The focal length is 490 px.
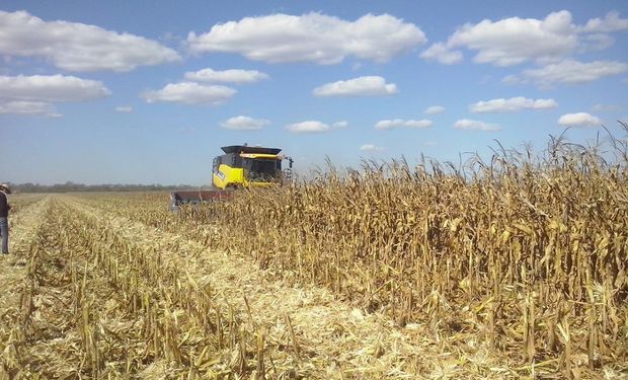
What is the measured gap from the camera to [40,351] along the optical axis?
4918 mm

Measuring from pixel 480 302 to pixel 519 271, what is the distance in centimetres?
68

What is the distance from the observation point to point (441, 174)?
7328mm

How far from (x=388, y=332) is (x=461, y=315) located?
95cm

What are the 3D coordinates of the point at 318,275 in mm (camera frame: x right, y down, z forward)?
(76, 1419, 8133)

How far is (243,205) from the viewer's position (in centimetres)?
1306

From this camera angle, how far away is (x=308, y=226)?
10086 mm

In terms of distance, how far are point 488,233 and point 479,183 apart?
72cm

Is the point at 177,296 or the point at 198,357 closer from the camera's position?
the point at 198,357

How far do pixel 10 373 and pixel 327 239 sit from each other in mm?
5661

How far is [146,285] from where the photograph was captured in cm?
734

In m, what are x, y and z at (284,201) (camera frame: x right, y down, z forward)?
(-0.69, 0.26, 11.28)

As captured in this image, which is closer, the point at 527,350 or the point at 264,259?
the point at 527,350

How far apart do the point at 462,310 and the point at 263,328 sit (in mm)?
2420

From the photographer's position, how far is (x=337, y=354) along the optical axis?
5.12 m

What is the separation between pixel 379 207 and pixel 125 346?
449cm

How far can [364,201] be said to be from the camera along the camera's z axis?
27.8ft

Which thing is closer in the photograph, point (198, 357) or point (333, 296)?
point (198, 357)

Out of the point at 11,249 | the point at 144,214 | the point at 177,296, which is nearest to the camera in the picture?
the point at 177,296

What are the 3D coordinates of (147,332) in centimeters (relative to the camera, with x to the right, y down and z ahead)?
(-175, 150, 512)

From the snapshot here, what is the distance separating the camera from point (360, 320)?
6.01m

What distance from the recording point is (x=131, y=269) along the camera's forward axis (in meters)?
7.80

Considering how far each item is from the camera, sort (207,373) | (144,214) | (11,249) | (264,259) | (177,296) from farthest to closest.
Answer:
(144,214) > (11,249) > (264,259) > (177,296) > (207,373)
